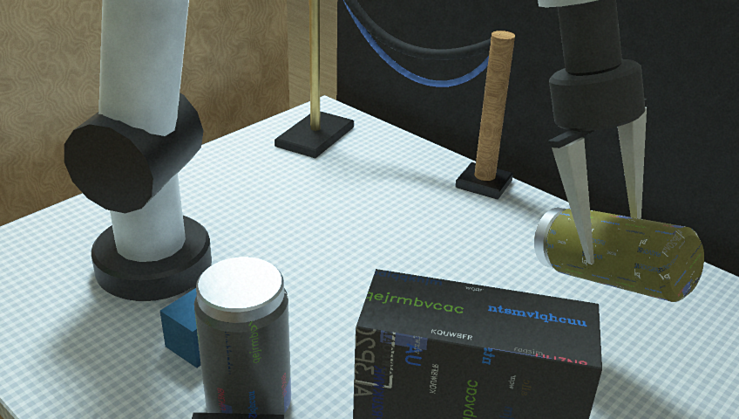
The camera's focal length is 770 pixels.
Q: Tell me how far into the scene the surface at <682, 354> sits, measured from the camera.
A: 30.5 inches
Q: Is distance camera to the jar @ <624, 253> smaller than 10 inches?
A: no
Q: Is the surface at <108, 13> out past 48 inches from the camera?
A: no
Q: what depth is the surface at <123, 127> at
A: 28.4 inches
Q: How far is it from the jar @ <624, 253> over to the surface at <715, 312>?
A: 10.1 inches
